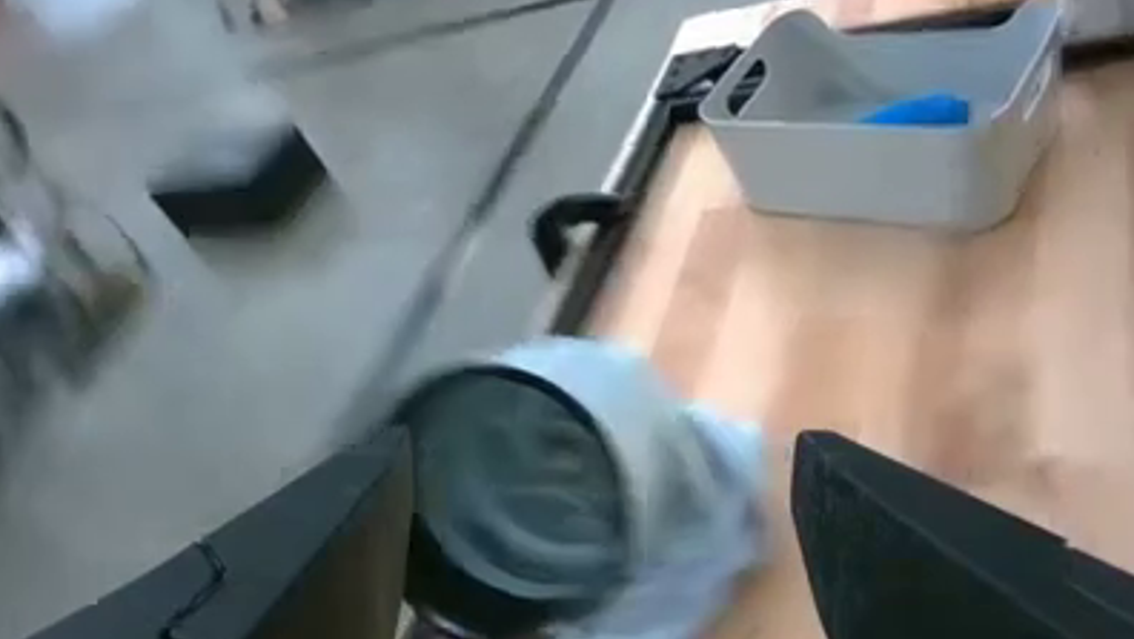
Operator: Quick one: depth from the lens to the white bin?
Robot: roughly 576 mm
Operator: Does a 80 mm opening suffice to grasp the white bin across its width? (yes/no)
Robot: no
